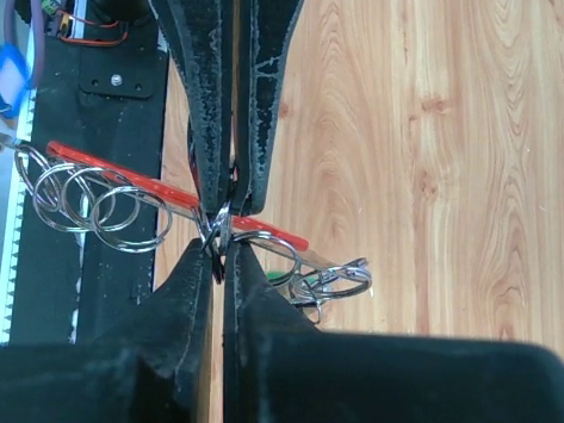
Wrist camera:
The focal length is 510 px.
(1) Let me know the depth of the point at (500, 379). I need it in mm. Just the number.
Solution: 35
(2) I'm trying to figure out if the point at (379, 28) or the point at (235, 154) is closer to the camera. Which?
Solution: point at (235, 154)
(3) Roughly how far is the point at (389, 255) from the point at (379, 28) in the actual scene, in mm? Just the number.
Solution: 241
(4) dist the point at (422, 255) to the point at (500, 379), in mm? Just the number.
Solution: 519
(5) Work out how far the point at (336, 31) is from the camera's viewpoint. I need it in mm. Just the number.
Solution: 539
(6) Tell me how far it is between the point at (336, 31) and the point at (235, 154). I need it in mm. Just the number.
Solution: 473
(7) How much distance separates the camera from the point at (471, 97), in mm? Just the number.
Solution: 577
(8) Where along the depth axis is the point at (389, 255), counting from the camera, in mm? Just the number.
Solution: 527
